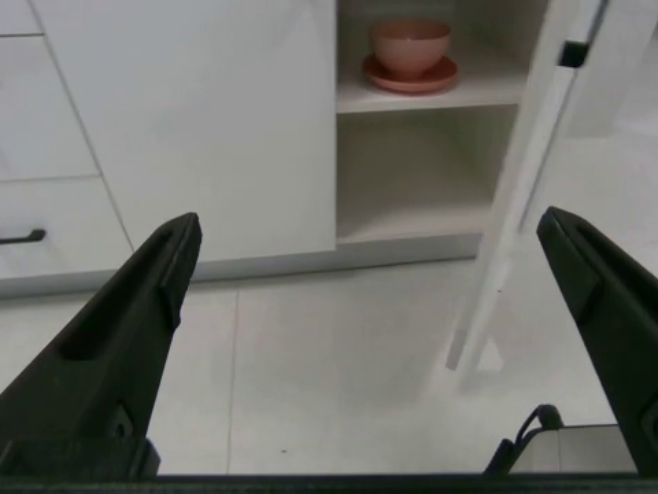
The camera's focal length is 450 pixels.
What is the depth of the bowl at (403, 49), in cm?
75.8
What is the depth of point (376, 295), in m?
0.945
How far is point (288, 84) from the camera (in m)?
0.676
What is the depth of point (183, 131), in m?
0.697
